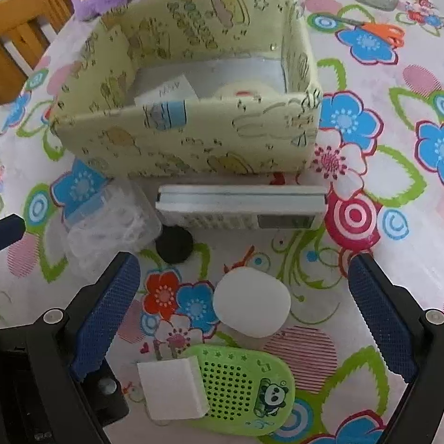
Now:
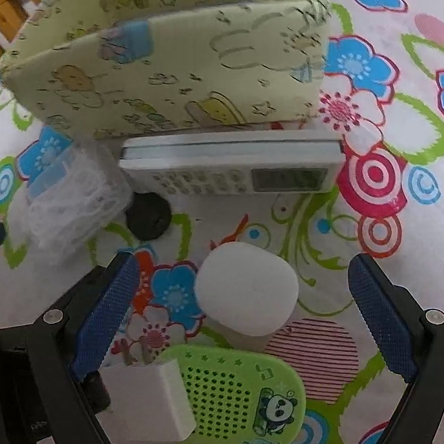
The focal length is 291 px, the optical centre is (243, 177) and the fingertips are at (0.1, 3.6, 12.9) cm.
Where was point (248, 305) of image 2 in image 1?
[252, 314]
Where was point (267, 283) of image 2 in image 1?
[267, 298]
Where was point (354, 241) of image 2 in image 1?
[336, 268]
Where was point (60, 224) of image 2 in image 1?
[100, 248]
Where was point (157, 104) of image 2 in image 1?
[185, 157]
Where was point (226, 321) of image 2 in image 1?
[235, 326]
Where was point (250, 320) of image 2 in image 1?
[253, 325]
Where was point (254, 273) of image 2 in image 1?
[257, 290]
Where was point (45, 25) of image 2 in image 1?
[84, 77]
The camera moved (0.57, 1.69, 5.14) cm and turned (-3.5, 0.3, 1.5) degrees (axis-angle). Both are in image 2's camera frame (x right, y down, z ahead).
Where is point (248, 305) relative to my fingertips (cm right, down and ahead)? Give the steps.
In image 1: (252, 314)
Lens distortion: too large to triangulate
Depth by eye ≈ 14.0 cm
Right of the camera ≈ 0.3 cm
Down from the camera ≈ 6.6 cm
Offset = (right, down, depth) - fingertips = (0.3, 6.6, 14.0) - (0.1, 3.6, 12.9) = (0.2, 3.0, 1.1) cm
If I closed now, would that point be between the fingertips? no
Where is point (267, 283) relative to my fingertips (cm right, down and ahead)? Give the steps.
In image 1: (267, 298)
Lens distortion: small
Corrected for the turn = (267, 298) rotated by (3.5, -0.3, -1.5) degrees = (268, 277)
Disparity in y = 277 - 283 = -6 px, too small to triangulate
Depth by eye ≈ 14.3 cm
Right of the camera ≈ 1.2 cm
Down from the camera ≈ 5.5 cm
Offset = (right, down, depth) - fingertips = (1.2, 5.5, 14.3) - (0.1, 3.6, 12.9) = (1.1, 1.9, 1.4) cm
If I closed now, would that point be between the fingertips? no
